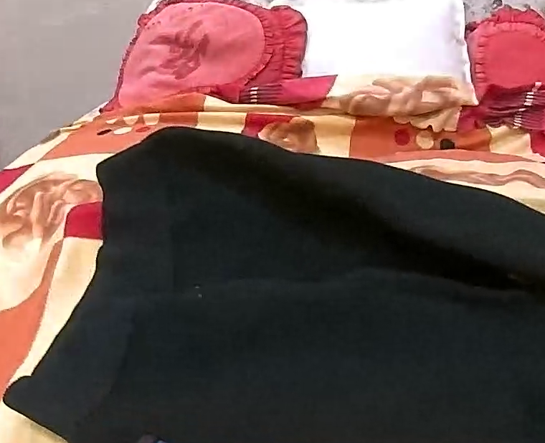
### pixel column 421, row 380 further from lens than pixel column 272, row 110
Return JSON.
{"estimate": false}

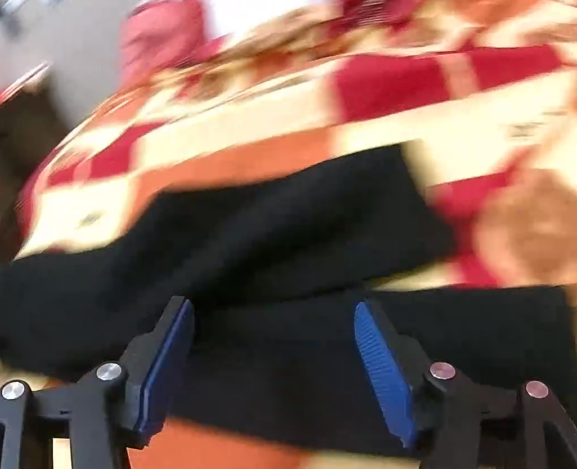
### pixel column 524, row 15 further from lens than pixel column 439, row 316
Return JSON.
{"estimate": true}

